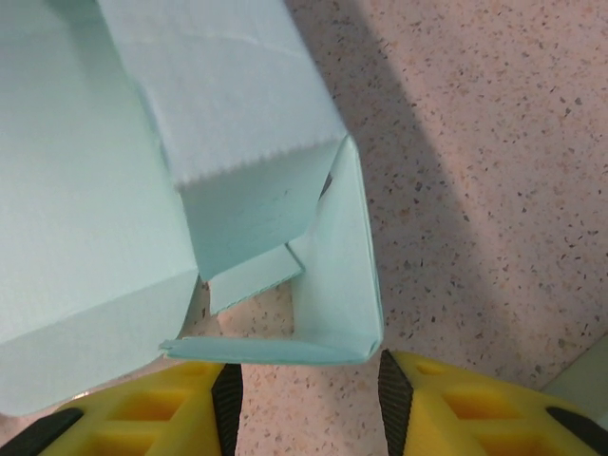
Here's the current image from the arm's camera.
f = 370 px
Looking down the gripper's axis, the fingertips are behind the paper box at (98, 266) by 7.5 cm.
The left-right offset of the paper box at (98, 266) with respect to the end effector is 9.6 cm to the left.
